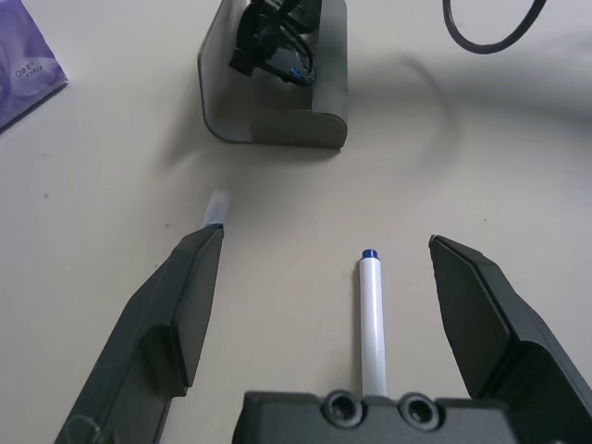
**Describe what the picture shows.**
A dark gripper is held over a pale surface with a white marker with a blue end between its fingers, a grey metal bracket holding dark cables behind it, and part of a purple packet at the left edge.

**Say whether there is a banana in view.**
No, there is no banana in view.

**Please report the distance between the lens and the white pen located at <374, 324>.**
Its depth is about 15.7 centimetres.

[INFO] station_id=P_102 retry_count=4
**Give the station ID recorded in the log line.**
The station ID is P_102.

